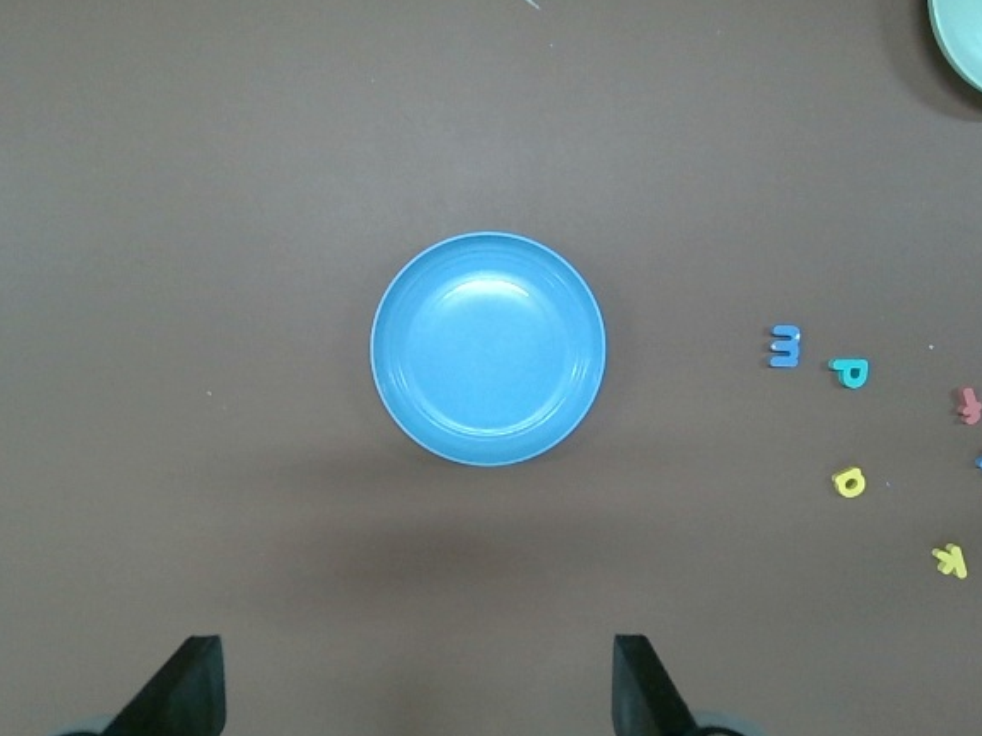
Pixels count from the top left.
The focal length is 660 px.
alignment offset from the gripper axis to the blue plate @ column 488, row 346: 3.2 cm to the right and 7.3 cm up
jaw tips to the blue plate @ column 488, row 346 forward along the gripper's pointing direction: 41.6 cm
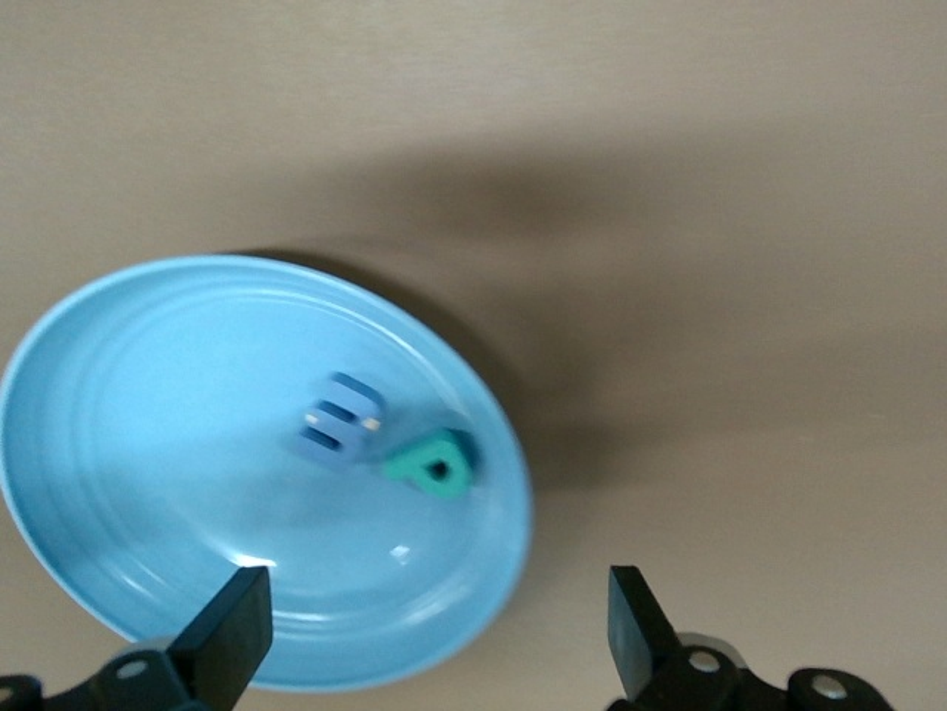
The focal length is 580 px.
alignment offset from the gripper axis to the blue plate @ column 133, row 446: 12.5 cm to the left and 2.4 cm up
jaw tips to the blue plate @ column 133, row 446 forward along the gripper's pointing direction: 6.1 cm
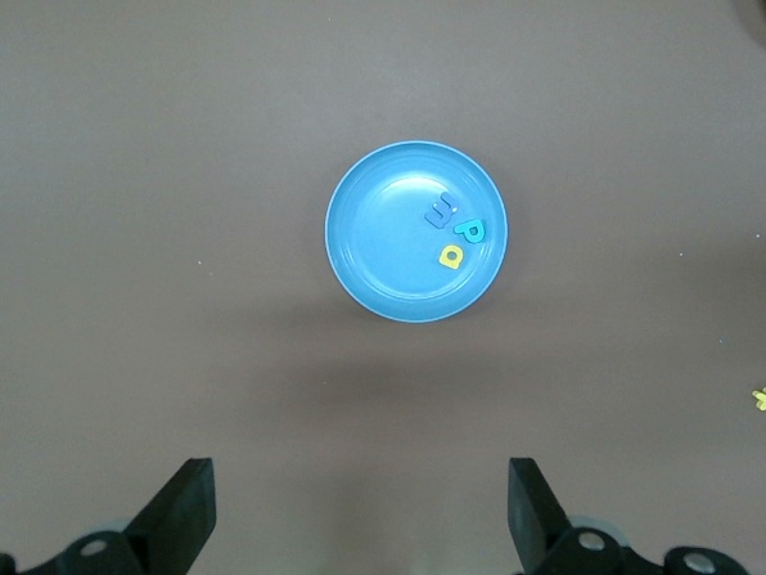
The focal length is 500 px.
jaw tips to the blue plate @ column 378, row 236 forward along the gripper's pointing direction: 40.1 cm
